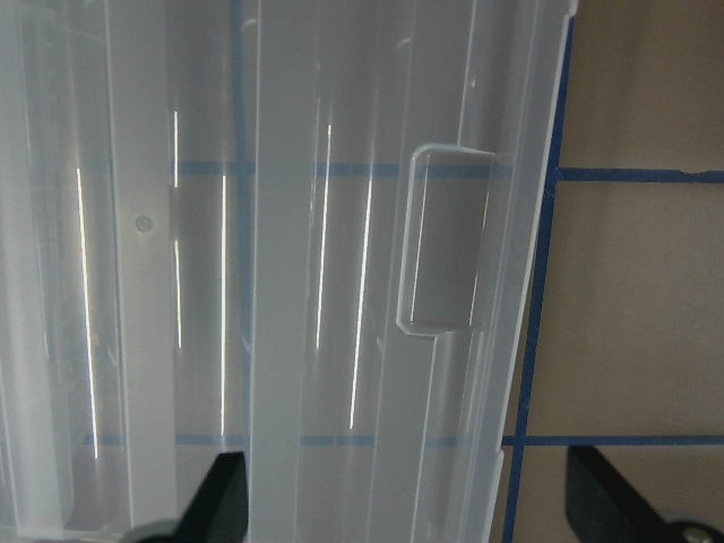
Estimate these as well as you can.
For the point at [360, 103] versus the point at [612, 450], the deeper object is the point at [612, 450].
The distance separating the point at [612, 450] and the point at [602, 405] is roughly 0.049 m.
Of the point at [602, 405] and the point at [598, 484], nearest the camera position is the point at [598, 484].
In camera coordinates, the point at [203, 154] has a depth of 0.402 m.
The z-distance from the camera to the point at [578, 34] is 0.386 m.
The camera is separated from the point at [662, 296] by 0.443 m.
